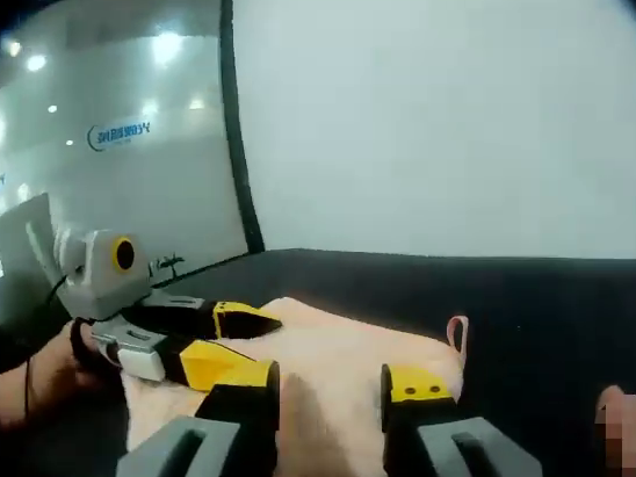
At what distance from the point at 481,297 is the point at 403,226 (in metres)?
0.250

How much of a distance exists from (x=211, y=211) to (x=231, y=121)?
34.6cm

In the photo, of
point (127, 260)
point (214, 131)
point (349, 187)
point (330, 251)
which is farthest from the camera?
point (214, 131)

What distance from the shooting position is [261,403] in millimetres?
70

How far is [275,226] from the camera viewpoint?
802 mm

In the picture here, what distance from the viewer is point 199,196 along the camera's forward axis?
78.0 centimetres

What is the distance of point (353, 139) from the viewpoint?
47.6cm

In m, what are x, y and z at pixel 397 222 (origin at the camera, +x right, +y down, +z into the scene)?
(0.152, -0.032, 0.454)

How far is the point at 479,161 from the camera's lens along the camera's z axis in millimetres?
302

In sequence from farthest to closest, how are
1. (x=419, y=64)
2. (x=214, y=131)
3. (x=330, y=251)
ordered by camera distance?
1. (x=214, y=131)
2. (x=330, y=251)
3. (x=419, y=64)

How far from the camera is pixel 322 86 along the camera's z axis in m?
0.492

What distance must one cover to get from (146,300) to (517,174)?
0.474 m

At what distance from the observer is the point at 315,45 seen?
18.26 inches

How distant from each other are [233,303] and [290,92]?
1.919 ft

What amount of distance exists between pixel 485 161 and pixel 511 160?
0.043 metres

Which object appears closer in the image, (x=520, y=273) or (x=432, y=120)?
(x=520, y=273)

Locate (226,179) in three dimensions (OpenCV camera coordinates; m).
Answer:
(-0.336, -0.219, 0.841)

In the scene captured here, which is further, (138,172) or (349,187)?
(138,172)

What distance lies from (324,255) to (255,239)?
1.306 ft

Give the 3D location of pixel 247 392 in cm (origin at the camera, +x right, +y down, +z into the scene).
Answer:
(-2.7, 5.7, 7.5)

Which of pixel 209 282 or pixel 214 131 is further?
pixel 214 131

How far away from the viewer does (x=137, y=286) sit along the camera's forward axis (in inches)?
6.56

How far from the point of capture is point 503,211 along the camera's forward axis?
0.292 m
